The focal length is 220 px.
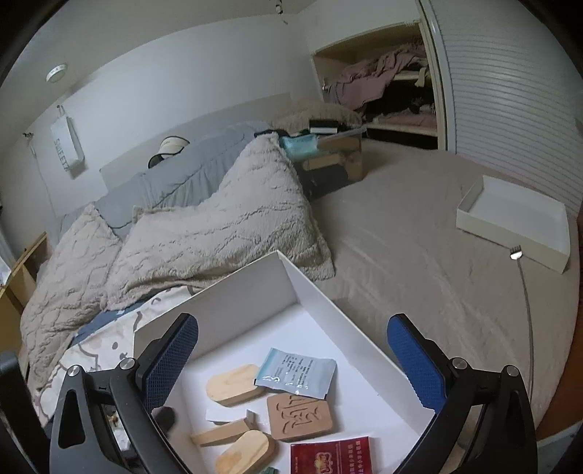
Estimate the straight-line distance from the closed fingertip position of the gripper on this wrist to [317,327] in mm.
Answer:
223

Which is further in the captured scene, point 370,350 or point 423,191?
point 423,191

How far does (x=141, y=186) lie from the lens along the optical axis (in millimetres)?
731

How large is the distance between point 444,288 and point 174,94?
4.378ft

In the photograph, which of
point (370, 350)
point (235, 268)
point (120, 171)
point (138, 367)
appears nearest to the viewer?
point (138, 367)

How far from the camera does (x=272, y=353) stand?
0.300m

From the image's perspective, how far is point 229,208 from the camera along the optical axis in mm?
508

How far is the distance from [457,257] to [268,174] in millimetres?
457

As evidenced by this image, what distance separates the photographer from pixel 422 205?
0.536m

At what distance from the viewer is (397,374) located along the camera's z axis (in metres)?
0.151

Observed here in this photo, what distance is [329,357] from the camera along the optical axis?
0.948ft

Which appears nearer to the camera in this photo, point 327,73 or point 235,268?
point 235,268

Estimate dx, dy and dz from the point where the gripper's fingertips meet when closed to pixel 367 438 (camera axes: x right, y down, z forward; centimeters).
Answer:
(7.7, 16.4, 4.0)

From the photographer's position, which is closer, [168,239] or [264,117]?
[168,239]

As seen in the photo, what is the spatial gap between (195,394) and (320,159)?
67.6 cm

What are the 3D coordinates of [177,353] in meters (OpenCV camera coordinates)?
(-0.051, 0.045, 0.083)

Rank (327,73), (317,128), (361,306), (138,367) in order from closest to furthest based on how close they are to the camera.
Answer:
(138,367) → (361,306) → (317,128) → (327,73)

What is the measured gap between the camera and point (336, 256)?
1.552 feet

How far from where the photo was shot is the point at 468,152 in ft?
2.084

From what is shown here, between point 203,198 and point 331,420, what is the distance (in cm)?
80.6

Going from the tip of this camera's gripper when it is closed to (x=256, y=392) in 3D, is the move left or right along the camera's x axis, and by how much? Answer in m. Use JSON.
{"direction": "left", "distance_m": 0.051}

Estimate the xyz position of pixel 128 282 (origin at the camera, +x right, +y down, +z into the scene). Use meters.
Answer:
(-0.447, 0.085, 0.484)

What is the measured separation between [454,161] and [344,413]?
2.926 ft

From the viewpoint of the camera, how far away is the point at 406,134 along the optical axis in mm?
891

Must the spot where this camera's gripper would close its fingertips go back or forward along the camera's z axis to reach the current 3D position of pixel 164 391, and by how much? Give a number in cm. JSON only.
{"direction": "back", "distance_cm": 6.3}

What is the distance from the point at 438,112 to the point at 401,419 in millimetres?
987

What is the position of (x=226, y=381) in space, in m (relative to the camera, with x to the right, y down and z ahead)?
(-0.094, 0.183, 0.268)
